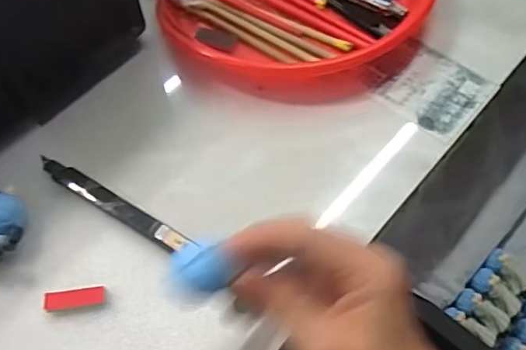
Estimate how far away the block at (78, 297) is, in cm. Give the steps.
Edges: (43, 303), (106, 295)
True size ≈ 4.1 cm
Apparent size = √((106 - 43)² + (303 - 295)²) = 64 px
Focal length ≈ 490 px
Distance = focal length × true size / apparent size = 490 × 4.1 / 64 = 31.4 cm
